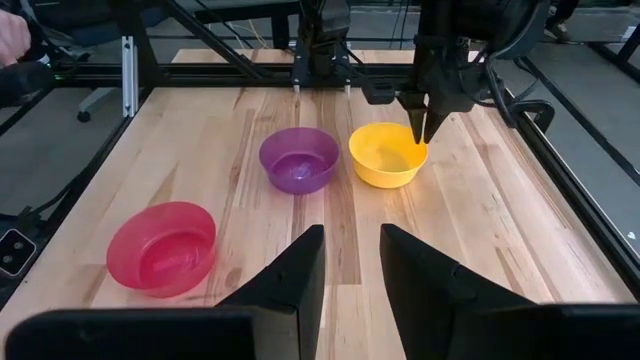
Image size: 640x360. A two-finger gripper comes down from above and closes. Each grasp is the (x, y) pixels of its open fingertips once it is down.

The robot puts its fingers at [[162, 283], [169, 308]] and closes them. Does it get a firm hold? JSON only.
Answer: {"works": true}

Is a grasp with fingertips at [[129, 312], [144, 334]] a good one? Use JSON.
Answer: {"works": false, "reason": "misses"}

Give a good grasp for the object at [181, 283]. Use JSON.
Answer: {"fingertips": [[179, 271], [200, 302]]}

